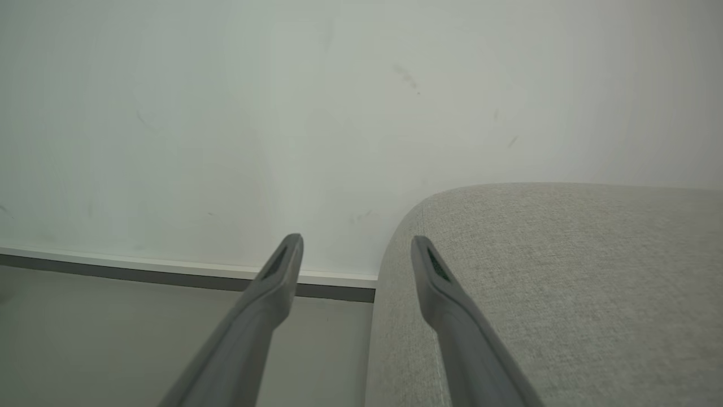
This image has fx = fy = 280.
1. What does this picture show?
Two grey gripper fingers reach toward a rounded, light grey fabric-covered object that stands in front of a plain pale wall with a few scuff marks.
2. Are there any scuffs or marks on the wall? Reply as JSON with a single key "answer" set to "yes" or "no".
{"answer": "yes"}
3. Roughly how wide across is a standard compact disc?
A standard compact disc is about 12 centimetres across.
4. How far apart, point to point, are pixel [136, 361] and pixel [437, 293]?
approx. 606 millimeters
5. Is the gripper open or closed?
It is open.
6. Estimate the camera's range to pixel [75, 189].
approx. 526 millimeters
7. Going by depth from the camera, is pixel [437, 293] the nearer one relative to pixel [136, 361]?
yes
